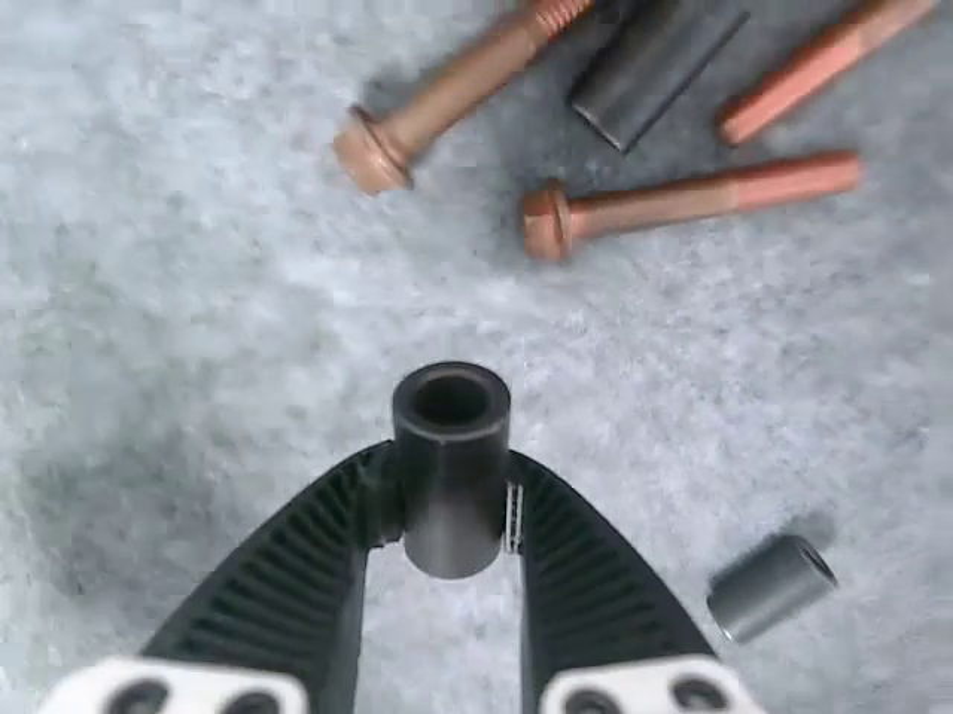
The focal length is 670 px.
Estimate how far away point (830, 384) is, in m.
0.179
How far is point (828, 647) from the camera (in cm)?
22.4
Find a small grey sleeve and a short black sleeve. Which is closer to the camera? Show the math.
Small grey sleeve: at (767, 586), depth: about 19.4 cm
Short black sleeve: at (450, 446), depth: about 10.5 cm
Compare the depths: 10.5 < 19.4
Answer: short black sleeve
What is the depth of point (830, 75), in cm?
13.6
